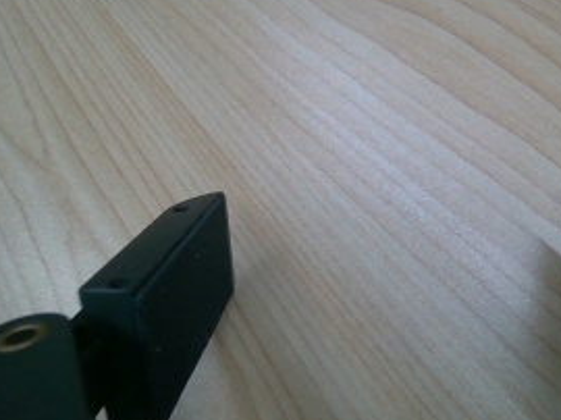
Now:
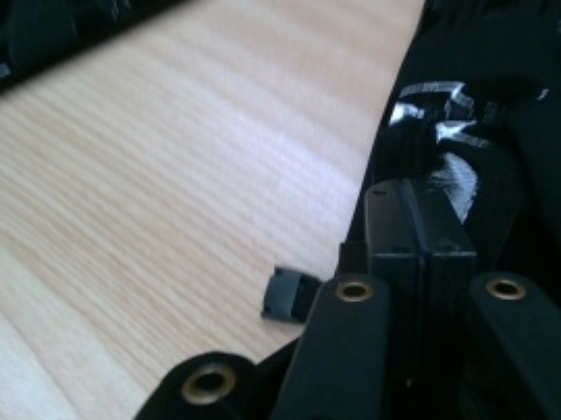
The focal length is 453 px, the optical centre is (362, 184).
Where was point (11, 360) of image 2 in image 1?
[560, 88]
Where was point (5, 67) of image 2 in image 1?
out of view
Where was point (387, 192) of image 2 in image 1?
on the gripper
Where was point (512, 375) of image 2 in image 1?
on the gripper
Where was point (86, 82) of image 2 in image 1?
out of view
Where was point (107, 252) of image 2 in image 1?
out of view
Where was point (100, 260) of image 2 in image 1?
out of view
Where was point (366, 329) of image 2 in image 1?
on the gripper
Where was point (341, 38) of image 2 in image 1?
out of view
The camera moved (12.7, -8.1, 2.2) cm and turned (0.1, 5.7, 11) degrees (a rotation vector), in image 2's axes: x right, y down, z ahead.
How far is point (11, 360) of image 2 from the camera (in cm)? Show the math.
Same point in image 1: (560, 88)
Lens distortion: small
Corrected for the turn = (560, 88) rotated by (-0.1, -5.7, -11) degrees = (488, 62)
Shift in x = 488 - 11 = 477 px
Pixels from centre = 488 - 362 = 126 px
Depth = (focal length · move right - pixels from centre · move ahead) / shift = (453 · 12.7 - 126 · 2.2) / 477 = (5753.1 - 277.2) / 477 = 5475.9 / 477 = 11.5 cm
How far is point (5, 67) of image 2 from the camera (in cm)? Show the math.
Same point in image 1: out of view, so can't triangulate
Estimated depth ≈ 15.2 cm
